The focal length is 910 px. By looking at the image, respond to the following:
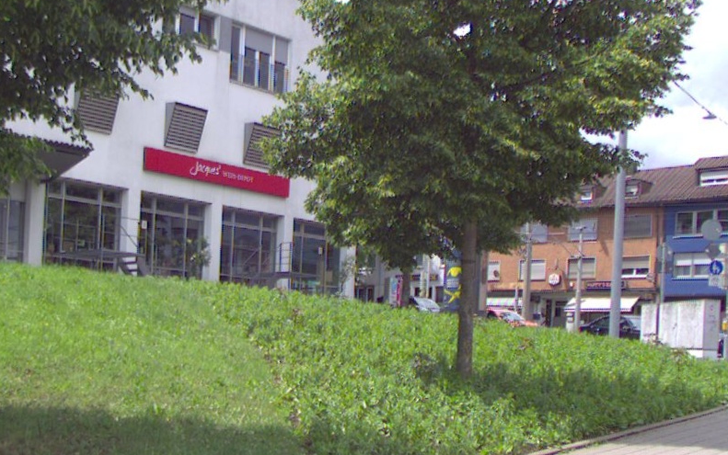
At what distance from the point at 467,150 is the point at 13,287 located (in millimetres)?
8083

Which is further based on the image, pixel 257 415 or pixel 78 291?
pixel 78 291

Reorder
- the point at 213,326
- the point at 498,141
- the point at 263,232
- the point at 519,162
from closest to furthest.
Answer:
the point at 498,141 → the point at 519,162 → the point at 213,326 → the point at 263,232

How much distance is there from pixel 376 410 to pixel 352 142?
452 centimetres

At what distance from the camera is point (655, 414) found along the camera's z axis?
41.2ft

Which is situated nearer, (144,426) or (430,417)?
(144,426)

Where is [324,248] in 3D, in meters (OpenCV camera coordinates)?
(-1.47, 0.75, 33.72)

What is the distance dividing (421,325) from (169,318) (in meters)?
4.97

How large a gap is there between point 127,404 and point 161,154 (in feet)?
77.7

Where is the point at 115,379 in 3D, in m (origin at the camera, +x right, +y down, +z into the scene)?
(-2.81, 1.64, 10.01)

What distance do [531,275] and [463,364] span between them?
57.7 meters

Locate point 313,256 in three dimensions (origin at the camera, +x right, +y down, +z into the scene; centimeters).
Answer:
(-189, 104, 3384)

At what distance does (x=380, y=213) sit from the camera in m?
13.3

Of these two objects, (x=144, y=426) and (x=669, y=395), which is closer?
(x=144, y=426)

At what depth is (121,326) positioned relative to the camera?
44.4ft

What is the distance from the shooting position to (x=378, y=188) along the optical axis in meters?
11.6

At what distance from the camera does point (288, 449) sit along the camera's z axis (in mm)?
7669

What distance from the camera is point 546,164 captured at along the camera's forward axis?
45.0 feet

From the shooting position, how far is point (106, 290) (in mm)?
16093

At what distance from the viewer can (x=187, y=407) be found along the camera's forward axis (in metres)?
8.68

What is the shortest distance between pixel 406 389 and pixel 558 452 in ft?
6.96

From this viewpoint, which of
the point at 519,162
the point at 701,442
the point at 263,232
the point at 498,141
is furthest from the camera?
the point at 263,232

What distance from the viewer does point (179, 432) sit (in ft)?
24.9
